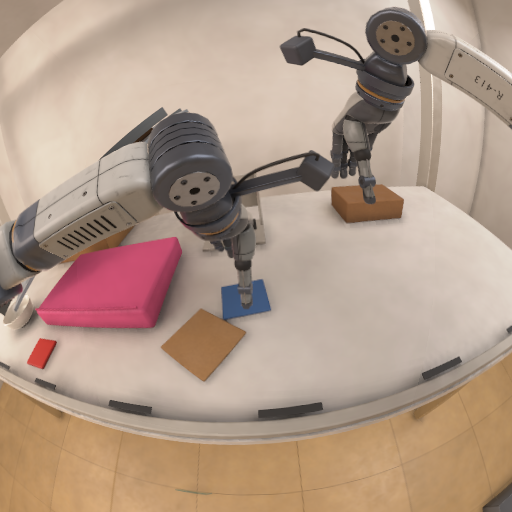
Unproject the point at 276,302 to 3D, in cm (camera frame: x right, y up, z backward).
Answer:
(3.4, -7.8, -37.5)

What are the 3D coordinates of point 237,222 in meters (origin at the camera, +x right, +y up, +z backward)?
(-0.018, 0.033, -0.225)

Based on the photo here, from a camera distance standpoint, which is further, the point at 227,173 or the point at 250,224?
the point at 250,224

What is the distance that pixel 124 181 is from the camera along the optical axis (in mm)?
125

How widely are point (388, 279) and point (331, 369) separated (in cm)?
21.4

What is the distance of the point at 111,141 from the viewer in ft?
2.727

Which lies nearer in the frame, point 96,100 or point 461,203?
point 96,100

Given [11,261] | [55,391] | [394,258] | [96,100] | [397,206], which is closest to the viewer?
[11,261]

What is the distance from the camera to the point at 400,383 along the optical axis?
0.218 m

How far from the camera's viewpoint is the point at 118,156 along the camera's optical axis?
0.132 metres

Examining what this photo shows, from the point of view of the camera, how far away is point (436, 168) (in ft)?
2.244

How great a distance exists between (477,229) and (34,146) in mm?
2034

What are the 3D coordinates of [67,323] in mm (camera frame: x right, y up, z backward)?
(-404, -145, -356)

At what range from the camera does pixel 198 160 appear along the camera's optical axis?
0.124m

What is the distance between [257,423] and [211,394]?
81 mm

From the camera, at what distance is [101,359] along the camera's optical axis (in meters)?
0.302

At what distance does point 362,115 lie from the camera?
208 mm

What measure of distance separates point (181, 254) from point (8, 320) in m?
0.577

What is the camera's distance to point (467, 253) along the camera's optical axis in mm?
384

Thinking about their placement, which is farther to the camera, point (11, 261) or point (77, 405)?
point (77, 405)

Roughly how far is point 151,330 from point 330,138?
3.232 ft

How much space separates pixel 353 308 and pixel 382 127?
0.906ft

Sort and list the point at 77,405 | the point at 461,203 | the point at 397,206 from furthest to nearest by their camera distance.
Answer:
the point at 461,203 → the point at 397,206 → the point at 77,405
